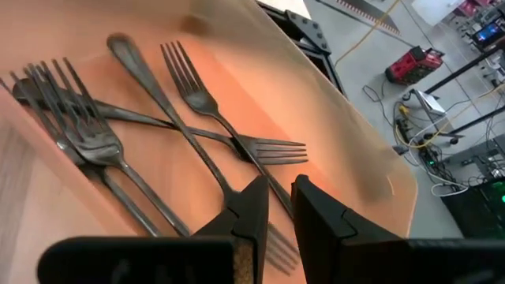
Along the tool's pointing axis, how far past the tip is the dark fork near (125, 50)? -> around 124 millimeters
Vertical offset of the dark fork near (125, 50) w.r.t. gripper axis, tool frame. -> up by 54 millimeters
Estimate the left/right move needed to align the gripper with the dark fork near (125, 50). -> left by 117 millimeters
